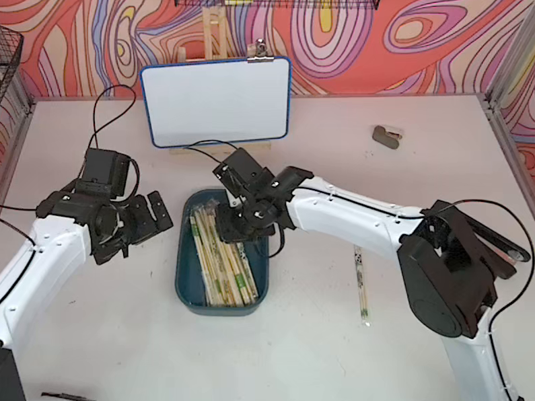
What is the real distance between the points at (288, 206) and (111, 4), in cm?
66.0
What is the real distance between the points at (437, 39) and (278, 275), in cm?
66.2
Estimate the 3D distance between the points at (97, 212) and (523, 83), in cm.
103.7
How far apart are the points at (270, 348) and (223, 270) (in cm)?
15.9
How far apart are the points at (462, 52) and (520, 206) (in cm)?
37.9
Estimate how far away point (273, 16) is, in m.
1.10
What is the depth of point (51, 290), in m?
0.52
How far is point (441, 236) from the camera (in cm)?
58.1
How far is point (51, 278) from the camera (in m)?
0.52
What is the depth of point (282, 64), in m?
0.97
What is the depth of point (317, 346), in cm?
85.4
